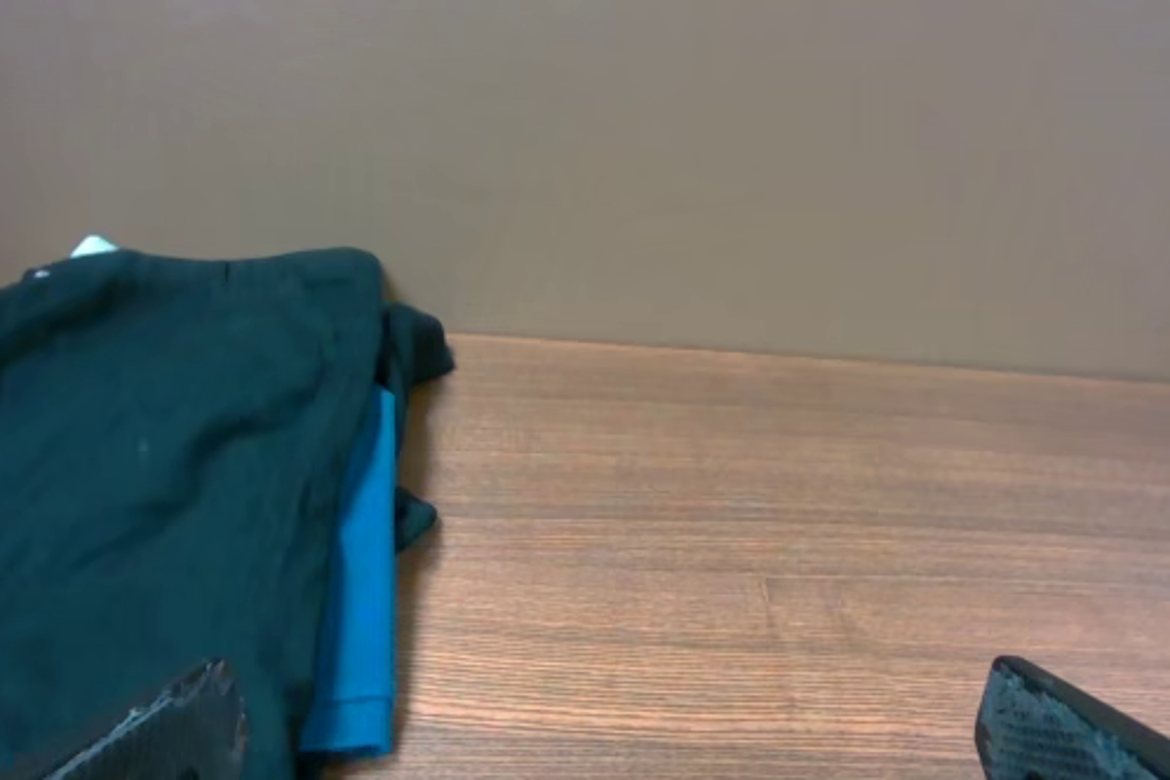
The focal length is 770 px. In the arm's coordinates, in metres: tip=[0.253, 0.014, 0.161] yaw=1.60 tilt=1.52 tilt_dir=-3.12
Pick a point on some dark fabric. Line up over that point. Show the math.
Dark fabric: at (106, 447)
Where the gripper would land: below the picture
Gap right in the picture ≈ -0.219 m
Gap up in the picture ≈ 0.223 m
Picture right, in the arm's axes = (cos(yaw), sin(yaw)) = (cos(1.60), sin(1.60)) = (-0.029, 1.000)
Picture up, in the arm's axes = (-sin(yaw), cos(yaw)) = (-1.000, -0.029)
Move = gap right × picture right + gap up × picture up = -0.219 × (-0.029, 1.000) + 0.223 × (-1.000, -0.029) = (-0.217, -0.225) m
New position = tip + move = (0.253, 0.014) + (-0.217, -0.225) = (0.036, -0.211) m
Length of the move = √((-0.217)² + (-0.225)²) = 0.313 m
Lined up before the move (within 0.02 m)? 0.313 ≥ 0.02, so no
